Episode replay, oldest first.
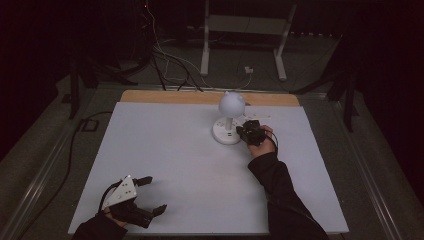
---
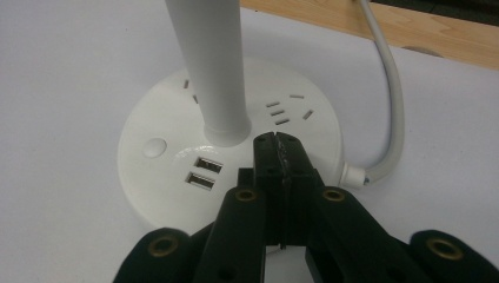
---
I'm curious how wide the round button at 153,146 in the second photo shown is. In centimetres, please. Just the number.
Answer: 1.2
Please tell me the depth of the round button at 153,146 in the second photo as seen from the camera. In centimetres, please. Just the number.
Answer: 13.0
